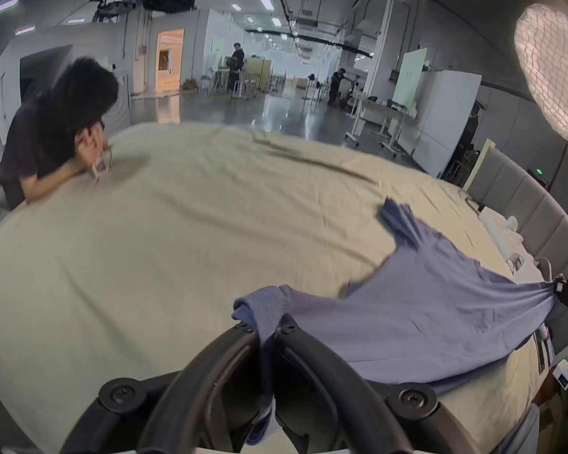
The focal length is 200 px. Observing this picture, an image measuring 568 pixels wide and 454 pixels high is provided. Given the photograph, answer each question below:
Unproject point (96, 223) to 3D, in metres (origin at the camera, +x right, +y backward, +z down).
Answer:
(-0.356, -0.278, -0.007)

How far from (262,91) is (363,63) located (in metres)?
3.497

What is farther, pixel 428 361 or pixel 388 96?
pixel 388 96

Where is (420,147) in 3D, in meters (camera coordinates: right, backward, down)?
(2.345, -2.807, -1.343)

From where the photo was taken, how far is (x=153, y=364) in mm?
157

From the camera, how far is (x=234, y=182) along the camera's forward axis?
453 millimetres

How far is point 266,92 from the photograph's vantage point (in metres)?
5.446

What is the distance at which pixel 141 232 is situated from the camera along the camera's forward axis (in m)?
0.290

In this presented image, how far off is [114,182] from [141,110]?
4.298m

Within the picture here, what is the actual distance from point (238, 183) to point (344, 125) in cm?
425.9

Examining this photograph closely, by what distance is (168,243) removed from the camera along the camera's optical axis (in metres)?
0.287

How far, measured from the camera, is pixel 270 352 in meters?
0.085

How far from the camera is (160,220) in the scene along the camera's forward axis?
319 mm

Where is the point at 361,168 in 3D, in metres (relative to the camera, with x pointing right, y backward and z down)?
(0.285, -0.692, -0.213)

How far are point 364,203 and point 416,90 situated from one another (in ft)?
12.772

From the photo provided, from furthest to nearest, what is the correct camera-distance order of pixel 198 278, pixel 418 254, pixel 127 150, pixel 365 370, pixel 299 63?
pixel 299 63 > pixel 127 150 > pixel 418 254 > pixel 198 278 > pixel 365 370

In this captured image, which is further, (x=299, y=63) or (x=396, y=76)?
(x=299, y=63)

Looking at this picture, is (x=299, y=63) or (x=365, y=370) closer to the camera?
(x=365, y=370)

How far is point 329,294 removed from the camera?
0.910 ft

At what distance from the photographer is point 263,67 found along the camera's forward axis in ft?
16.261

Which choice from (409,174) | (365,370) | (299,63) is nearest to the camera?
(365,370)

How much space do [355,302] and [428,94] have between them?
13.518ft

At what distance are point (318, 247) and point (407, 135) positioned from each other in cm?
417.2
